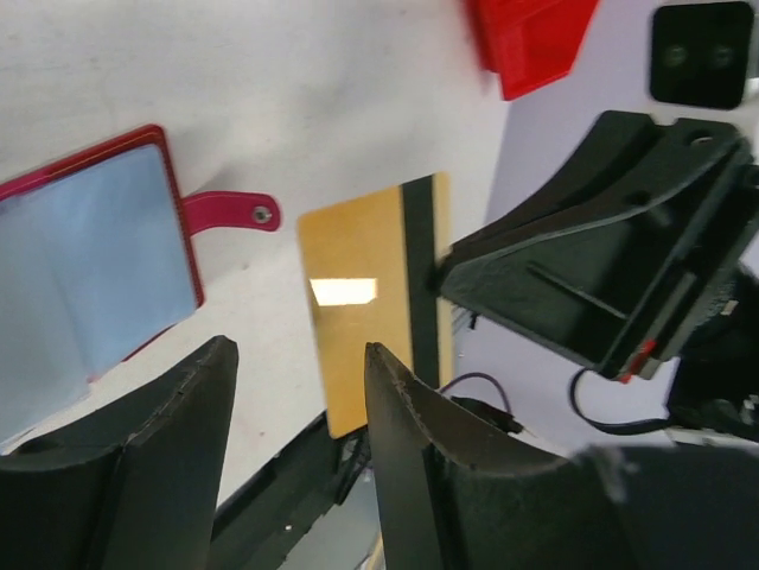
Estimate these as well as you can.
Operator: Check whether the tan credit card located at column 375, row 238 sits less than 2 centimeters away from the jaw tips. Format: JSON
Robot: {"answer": false}
